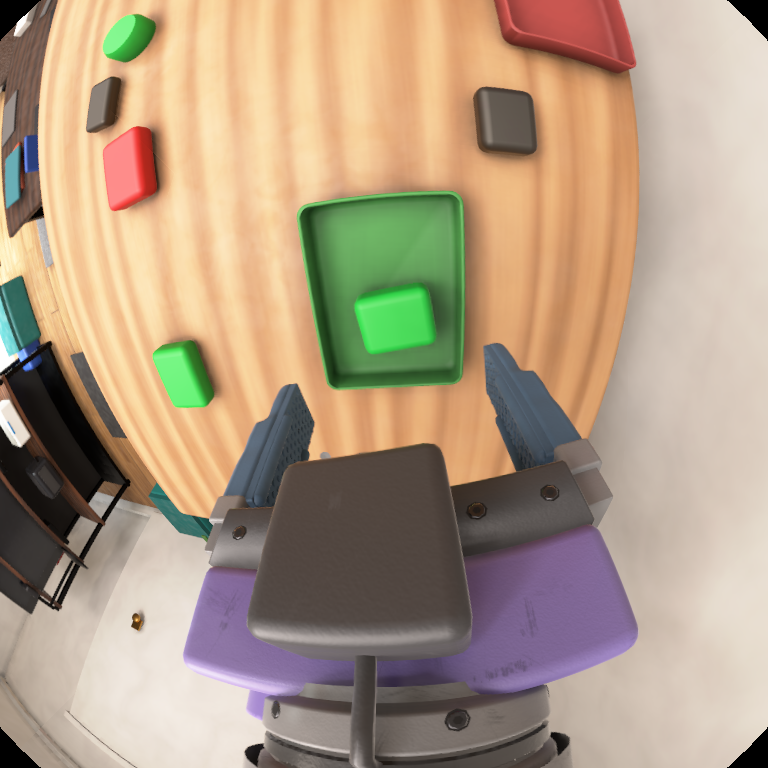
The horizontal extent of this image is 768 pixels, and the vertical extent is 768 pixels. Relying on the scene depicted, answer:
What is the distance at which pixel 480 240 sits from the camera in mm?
225

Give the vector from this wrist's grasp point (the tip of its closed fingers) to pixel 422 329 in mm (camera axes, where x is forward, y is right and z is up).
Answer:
(79, 25, 44)

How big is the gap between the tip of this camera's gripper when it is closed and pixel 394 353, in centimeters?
12.7

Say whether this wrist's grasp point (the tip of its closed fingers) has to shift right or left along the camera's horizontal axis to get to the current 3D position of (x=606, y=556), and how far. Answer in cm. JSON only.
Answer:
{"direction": "right", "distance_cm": 3.9}

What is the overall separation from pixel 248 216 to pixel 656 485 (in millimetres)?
965

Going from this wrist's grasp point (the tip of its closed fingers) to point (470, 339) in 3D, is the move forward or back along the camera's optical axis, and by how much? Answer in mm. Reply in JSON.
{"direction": "forward", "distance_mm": 115}

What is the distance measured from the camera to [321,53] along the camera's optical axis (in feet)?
0.461

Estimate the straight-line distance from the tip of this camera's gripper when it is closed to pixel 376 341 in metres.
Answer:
0.094

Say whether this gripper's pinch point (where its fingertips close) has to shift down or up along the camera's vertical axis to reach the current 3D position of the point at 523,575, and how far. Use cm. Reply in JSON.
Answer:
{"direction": "down", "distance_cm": 3.5}

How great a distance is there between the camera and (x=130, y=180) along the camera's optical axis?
0.548 ft

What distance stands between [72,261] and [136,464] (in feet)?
7.795

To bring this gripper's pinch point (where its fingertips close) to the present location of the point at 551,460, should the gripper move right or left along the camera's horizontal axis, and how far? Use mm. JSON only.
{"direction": "right", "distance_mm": 46}

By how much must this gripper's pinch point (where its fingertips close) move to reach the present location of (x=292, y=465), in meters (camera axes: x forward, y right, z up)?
(-0.100, -0.023, -0.015)

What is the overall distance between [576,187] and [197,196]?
0.329m

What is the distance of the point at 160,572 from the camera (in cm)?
162.6

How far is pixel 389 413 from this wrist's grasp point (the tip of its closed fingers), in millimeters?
167

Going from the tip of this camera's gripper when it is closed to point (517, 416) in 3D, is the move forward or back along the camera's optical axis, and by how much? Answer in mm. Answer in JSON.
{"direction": "back", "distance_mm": 57}

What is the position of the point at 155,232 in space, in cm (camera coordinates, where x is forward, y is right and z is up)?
(22.1, -22.4, 14.8)

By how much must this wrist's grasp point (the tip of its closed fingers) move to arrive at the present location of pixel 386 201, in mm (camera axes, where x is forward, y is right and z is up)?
(51, -3, 141)

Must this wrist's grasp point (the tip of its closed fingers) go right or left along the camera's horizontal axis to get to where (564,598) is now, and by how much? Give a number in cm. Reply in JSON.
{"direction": "right", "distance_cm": 2.8}
